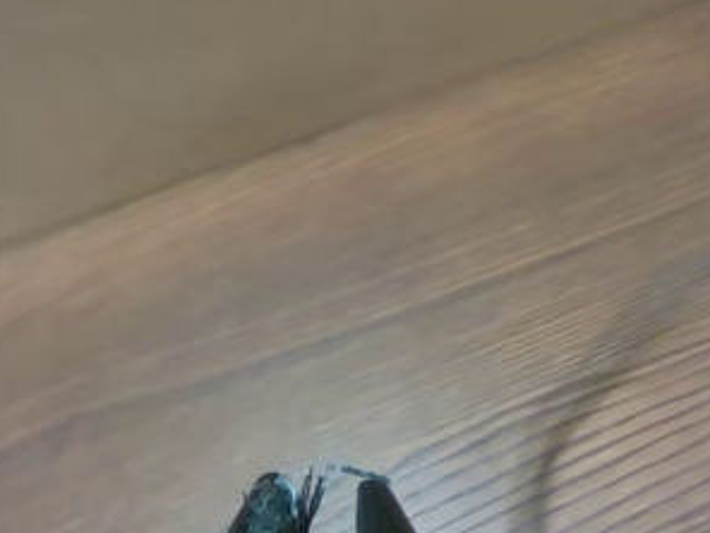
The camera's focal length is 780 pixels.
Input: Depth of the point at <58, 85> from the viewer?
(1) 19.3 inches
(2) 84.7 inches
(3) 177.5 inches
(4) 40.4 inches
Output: 1
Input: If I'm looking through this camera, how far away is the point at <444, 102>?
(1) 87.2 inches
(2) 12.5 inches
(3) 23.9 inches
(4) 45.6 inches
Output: 3
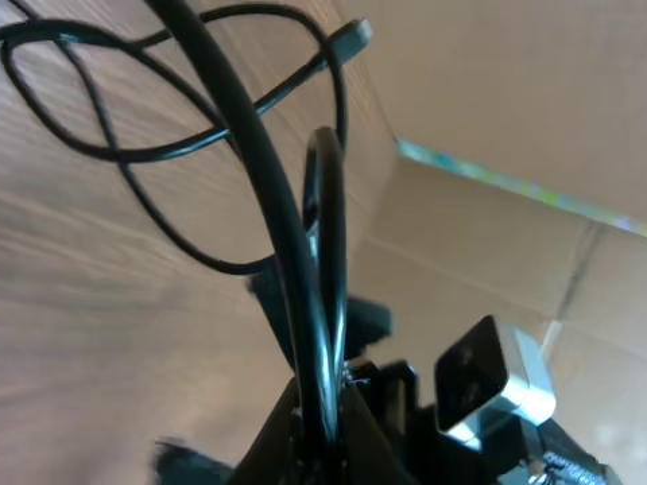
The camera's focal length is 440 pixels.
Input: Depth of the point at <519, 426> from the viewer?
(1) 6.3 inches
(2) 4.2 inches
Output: 1
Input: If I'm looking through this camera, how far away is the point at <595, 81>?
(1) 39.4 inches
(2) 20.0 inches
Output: 2
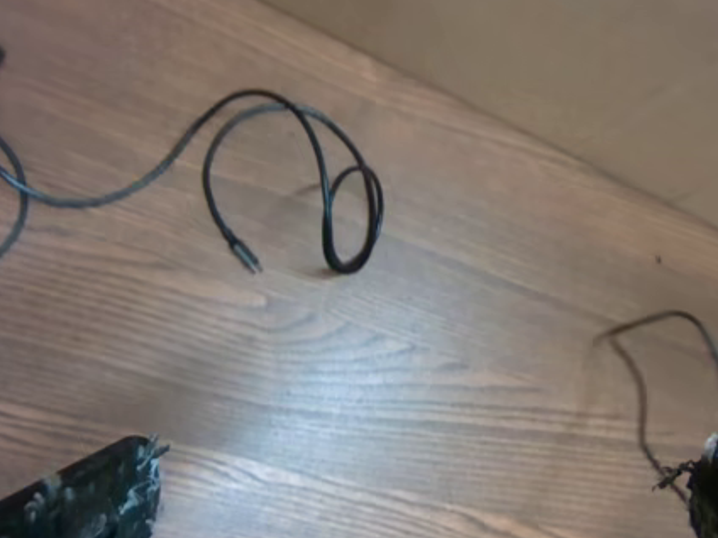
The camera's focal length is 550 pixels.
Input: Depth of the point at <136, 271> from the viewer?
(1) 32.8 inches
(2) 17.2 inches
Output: 2
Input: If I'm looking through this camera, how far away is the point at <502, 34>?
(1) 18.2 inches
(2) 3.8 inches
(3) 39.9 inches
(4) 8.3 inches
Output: 1
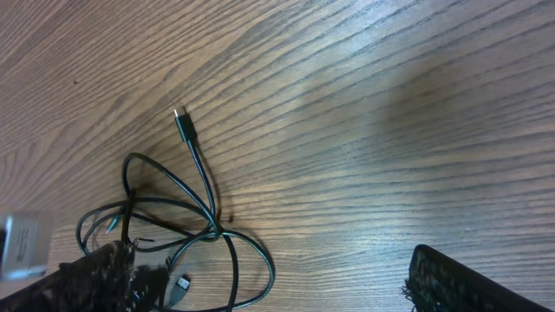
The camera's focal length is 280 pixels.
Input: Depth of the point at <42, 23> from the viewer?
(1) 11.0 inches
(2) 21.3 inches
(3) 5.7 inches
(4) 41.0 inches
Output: 1
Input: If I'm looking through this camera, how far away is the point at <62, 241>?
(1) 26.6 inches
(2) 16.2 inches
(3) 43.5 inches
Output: 2
